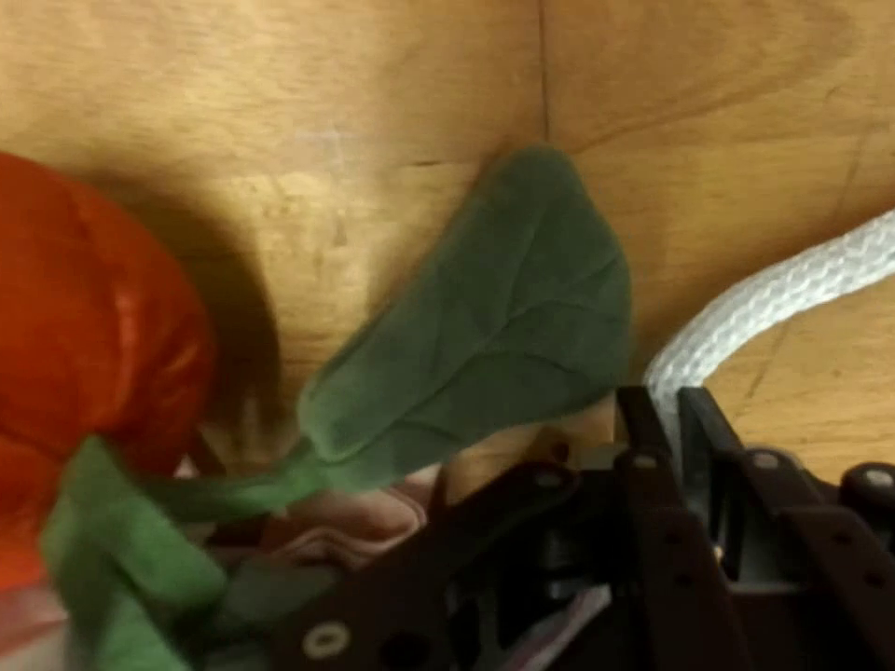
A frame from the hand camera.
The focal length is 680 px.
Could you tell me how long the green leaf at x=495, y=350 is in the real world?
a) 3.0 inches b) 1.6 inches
a
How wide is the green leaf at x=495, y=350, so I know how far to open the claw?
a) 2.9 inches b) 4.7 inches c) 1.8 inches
c
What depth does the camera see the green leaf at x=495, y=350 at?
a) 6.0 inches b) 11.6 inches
a
